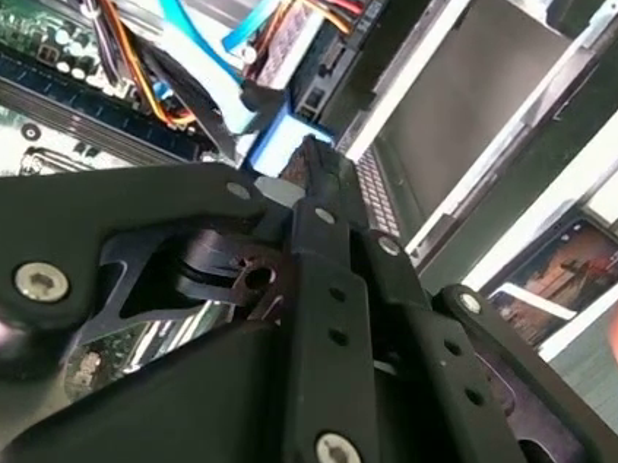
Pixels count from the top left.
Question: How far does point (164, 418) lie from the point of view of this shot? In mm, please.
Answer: In this image, the depth of point (164, 418) is roughly 67 mm.

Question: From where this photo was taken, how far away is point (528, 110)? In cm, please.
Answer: The z-distance from the camera to point (528, 110) is 20.7 cm.

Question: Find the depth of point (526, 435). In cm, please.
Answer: The range from the camera to point (526, 435) is 10.6 cm.

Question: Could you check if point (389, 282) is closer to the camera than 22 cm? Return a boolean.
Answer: True

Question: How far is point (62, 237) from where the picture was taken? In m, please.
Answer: From where the picture was taken, point (62, 237) is about 0.078 m away.

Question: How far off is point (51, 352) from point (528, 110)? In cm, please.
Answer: Measured point to point, point (528, 110) and point (51, 352) are 18.5 cm apart.

